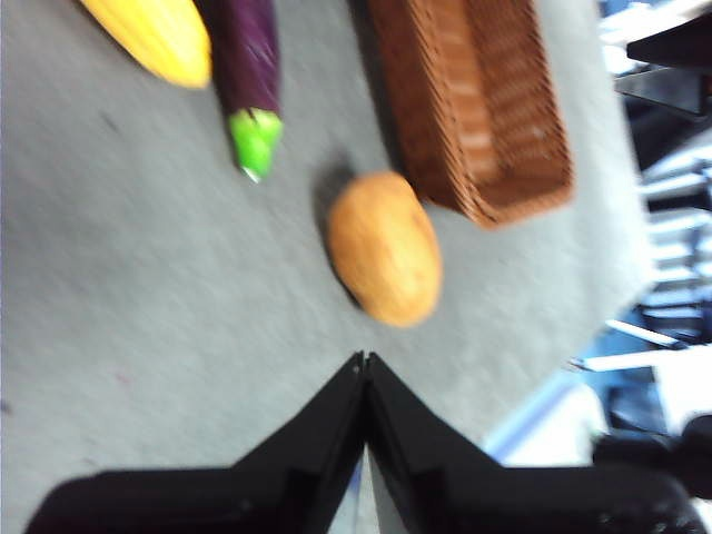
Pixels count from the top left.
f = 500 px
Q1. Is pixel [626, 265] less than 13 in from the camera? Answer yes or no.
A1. No

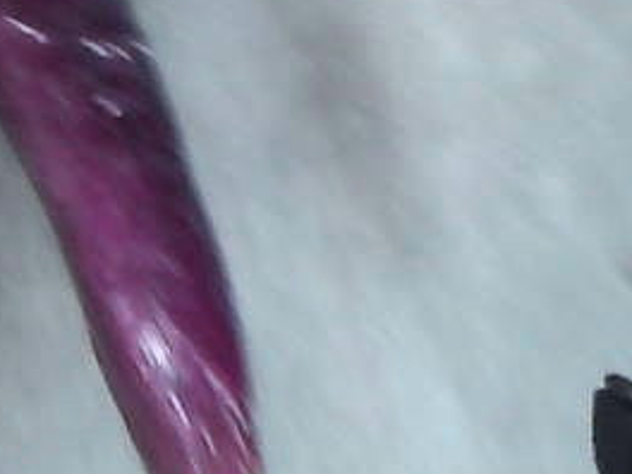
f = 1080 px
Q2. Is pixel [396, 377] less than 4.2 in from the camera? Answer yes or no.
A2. No

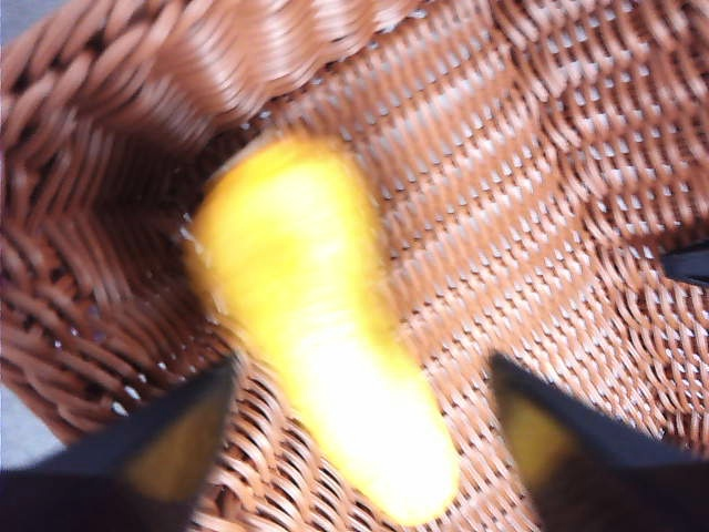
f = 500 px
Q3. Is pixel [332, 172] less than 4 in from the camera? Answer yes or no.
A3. No

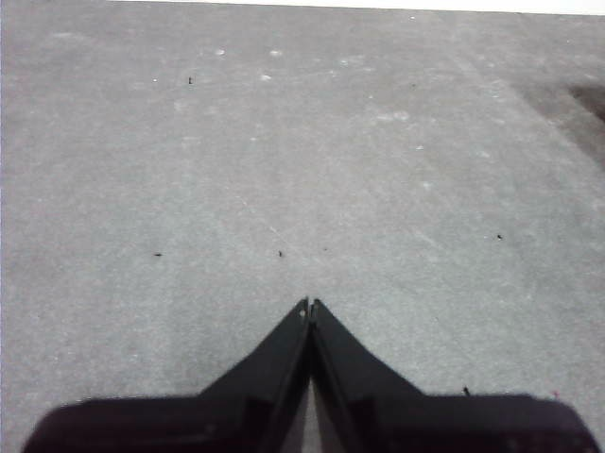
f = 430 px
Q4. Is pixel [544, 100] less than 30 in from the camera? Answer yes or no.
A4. Yes

